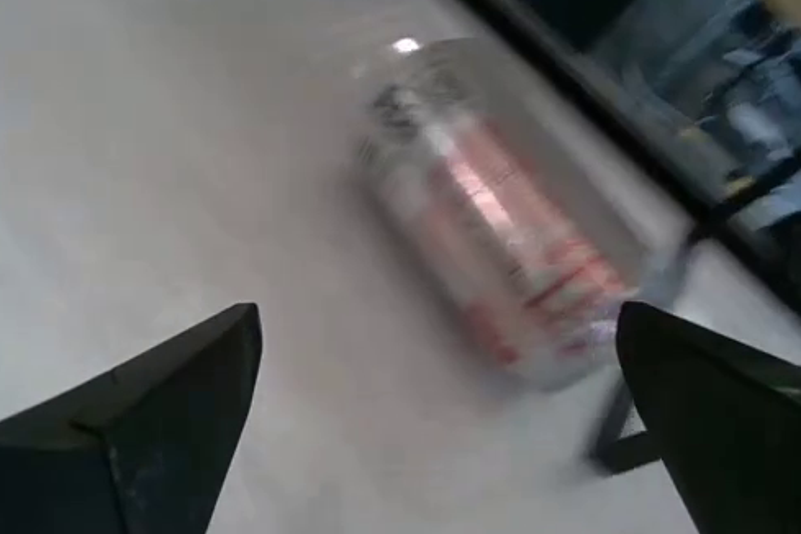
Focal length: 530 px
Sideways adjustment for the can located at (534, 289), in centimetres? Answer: 3.3 centimetres right
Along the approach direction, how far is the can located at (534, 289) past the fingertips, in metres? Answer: Around 0.055 metres
